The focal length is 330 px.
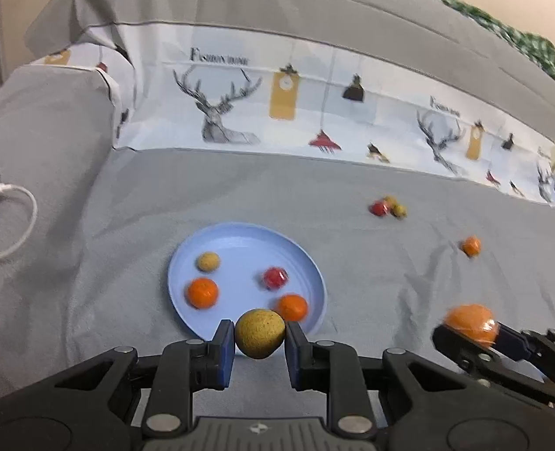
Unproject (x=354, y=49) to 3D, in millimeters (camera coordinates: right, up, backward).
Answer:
(183, 414, -670)

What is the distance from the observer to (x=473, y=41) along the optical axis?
27.33 inches

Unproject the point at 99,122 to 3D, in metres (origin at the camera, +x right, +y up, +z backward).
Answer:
(-0.265, 0.161, -0.422)

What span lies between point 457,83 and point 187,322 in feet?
2.928

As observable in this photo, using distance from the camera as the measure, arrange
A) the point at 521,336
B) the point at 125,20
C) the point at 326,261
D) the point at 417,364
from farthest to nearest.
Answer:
the point at 125,20, the point at 326,261, the point at 521,336, the point at 417,364

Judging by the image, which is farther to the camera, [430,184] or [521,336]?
[430,184]

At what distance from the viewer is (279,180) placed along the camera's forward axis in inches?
23.48

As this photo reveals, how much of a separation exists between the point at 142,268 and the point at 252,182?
0.259m

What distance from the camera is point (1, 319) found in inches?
7.02

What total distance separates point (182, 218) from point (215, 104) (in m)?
0.328

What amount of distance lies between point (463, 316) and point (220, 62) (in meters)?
0.653

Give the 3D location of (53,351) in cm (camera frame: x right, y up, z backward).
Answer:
(-21.4, -11.7, -24.1)

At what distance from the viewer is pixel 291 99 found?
70.8 cm

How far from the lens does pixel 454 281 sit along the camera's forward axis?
20.11 inches

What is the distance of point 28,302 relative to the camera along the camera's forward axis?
0.732 ft

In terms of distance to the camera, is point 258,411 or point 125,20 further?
point 125,20

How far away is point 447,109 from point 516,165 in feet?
1.336

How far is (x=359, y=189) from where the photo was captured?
25.14 inches

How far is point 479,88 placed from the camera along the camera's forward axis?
764mm

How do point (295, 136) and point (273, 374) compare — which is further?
point (295, 136)

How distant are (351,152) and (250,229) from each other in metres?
0.394

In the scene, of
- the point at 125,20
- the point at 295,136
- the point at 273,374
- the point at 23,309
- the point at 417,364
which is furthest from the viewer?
the point at 295,136

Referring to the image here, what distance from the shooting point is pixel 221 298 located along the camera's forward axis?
15.26 inches
